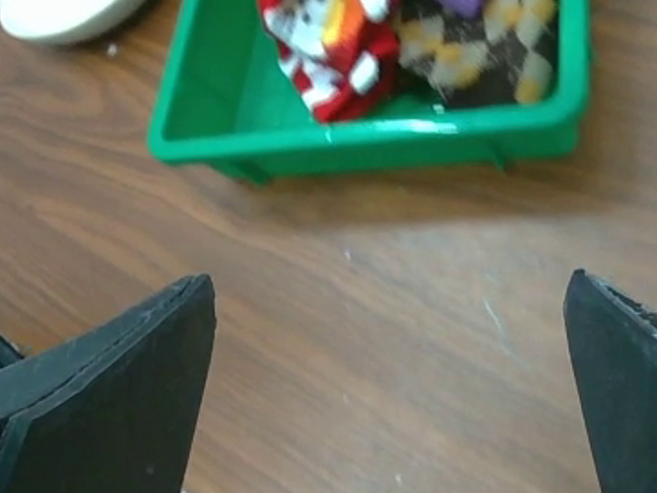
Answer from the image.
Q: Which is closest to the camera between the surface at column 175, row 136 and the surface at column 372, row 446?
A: I'd say the surface at column 372, row 446.
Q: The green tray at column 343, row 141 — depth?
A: Maybe 349 mm.
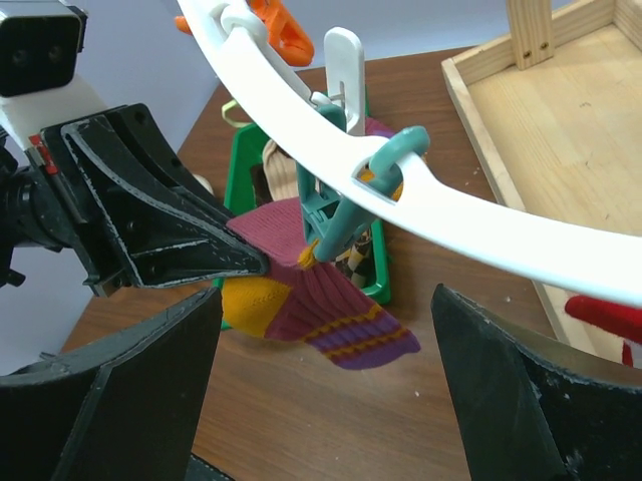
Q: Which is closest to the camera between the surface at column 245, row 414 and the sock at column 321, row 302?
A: I'd say the sock at column 321, row 302.
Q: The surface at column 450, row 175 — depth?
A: Maybe 528 mm.
